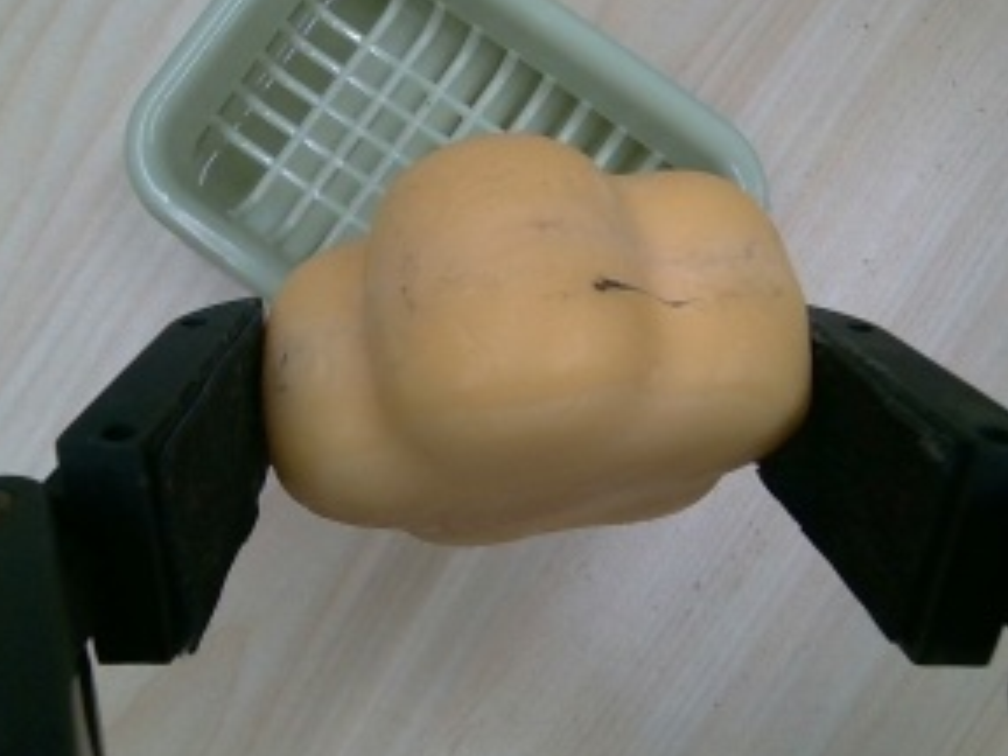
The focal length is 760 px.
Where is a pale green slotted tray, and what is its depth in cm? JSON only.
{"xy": [376, 47], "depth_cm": 17.6}
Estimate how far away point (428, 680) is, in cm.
18.2
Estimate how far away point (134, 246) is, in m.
0.187
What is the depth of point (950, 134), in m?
0.193
